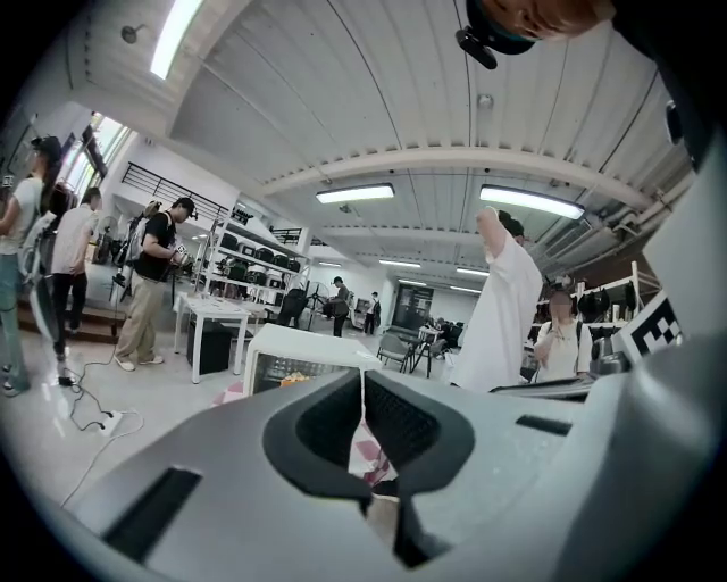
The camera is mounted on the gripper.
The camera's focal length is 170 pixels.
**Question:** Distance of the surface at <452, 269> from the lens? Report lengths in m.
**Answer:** 4.4

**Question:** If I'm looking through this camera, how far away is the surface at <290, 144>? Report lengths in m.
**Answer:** 1.7

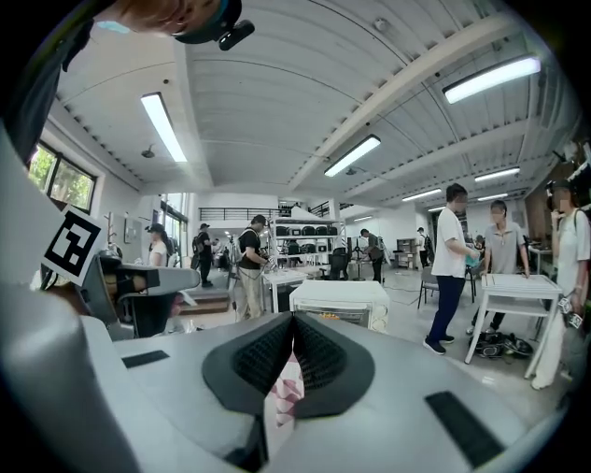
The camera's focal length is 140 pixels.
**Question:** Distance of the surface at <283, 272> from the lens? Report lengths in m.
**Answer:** 2.4

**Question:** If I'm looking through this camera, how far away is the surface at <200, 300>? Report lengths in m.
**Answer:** 2.4

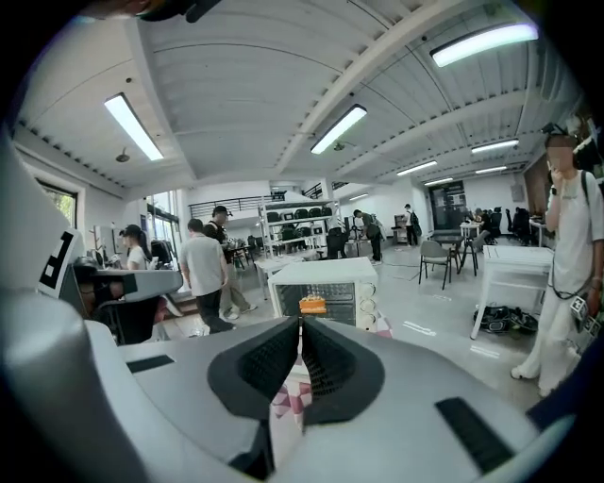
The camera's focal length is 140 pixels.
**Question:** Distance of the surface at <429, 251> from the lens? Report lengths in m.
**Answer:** 1.7

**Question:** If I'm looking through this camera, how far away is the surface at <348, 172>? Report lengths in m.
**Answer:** 3.8

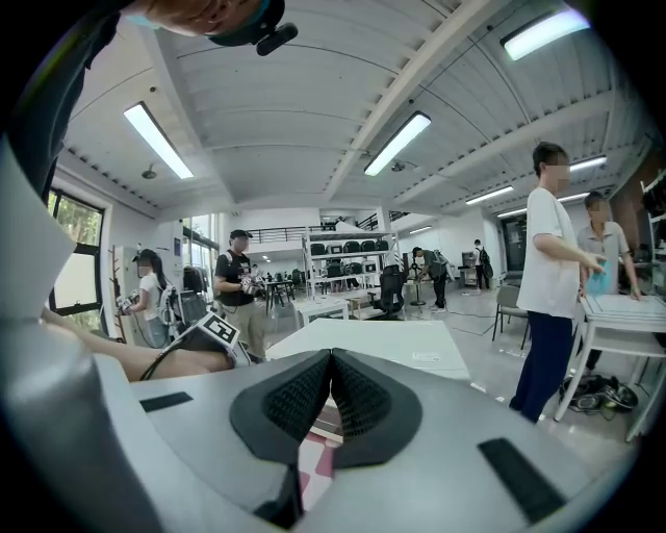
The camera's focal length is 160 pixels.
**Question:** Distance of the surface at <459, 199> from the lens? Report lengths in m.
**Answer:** 3.7

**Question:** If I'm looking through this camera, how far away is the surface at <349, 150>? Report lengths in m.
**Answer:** 1.8

